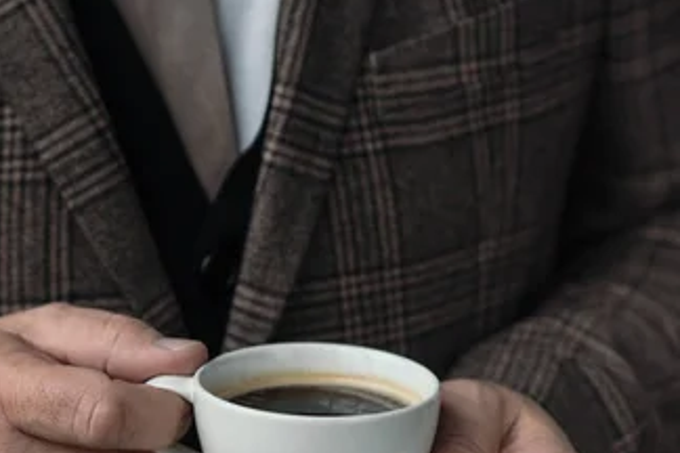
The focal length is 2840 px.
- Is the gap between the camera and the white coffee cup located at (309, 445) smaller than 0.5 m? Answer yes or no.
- No.
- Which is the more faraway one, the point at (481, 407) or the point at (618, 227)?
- The point at (618, 227).
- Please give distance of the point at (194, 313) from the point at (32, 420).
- 0.20 m.
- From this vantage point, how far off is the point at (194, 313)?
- 1.36 m.
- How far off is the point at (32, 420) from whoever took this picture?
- 1.19 m.
